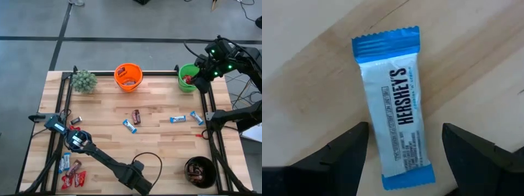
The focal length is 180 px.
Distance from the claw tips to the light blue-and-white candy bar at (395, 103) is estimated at twenty-five millimetres.
